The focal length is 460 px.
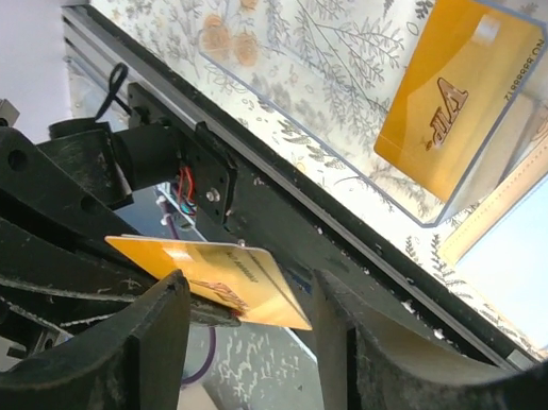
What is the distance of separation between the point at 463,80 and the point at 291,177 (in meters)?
0.186

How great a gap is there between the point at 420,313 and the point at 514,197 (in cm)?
11.0

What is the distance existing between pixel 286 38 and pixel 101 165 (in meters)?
0.194

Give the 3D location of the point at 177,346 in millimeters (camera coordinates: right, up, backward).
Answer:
(-26, -38, -119)

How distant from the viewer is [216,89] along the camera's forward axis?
413 millimetres

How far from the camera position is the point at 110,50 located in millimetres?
546

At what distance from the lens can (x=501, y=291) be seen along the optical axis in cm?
25.6

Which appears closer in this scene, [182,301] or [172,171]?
[182,301]

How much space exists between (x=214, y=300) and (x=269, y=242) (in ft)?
0.732

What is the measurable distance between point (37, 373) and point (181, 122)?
16.48 inches

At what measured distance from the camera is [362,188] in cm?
32.0

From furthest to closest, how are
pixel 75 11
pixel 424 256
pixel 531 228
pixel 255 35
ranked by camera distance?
pixel 75 11 → pixel 255 35 → pixel 424 256 → pixel 531 228

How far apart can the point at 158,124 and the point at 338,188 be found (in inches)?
8.88

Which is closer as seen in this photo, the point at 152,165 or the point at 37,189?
the point at 37,189

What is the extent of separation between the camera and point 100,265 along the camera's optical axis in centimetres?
17.5

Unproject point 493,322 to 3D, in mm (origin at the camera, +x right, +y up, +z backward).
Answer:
(129, -70, -275)

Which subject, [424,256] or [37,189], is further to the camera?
[424,256]

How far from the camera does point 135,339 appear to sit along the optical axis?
8.6cm

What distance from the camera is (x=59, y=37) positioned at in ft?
2.135

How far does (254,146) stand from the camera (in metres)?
0.397

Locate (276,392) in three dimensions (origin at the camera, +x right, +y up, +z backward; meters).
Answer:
(0.002, -0.204, -0.492)

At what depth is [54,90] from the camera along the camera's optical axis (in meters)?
0.690

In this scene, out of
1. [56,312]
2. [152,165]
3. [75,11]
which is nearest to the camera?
[56,312]
